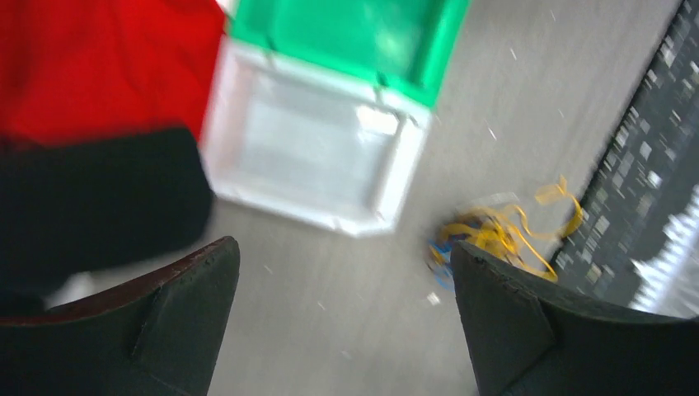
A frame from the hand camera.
Is the surface at (405, 145) further back in the scene than the surface at (411, 317)? No.
What's the z-distance of the surface at (639, 214) from the camera in cm? Use a full sentence. Looking through the camera, the surface at (639, 214) is about 38.1 cm away.
Can you tell how far the surface at (680, 264) is from the camera in cm? Use a full sentence. Relative to the camera, the surface at (680, 264) sits at a depth of 39.2 cm.
Would you say the surface at (436, 297) or the surface at (557, 293) is farther from the camera? Use a full sentence. Of the surface at (436, 297) and the surface at (557, 293), the one sitting further away is the surface at (436, 297).
how far away is the surface at (451, 178) from the camera in this shot
In cm, please. Use a full sentence. Measured from the camera, the surface at (451, 178) is 37.3 cm away.
Distance, the surface at (557, 293) to the surface at (451, 178) in cm? Use a full sentence. From the surface at (557, 293) to the surface at (451, 178) it is 29.8 cm.
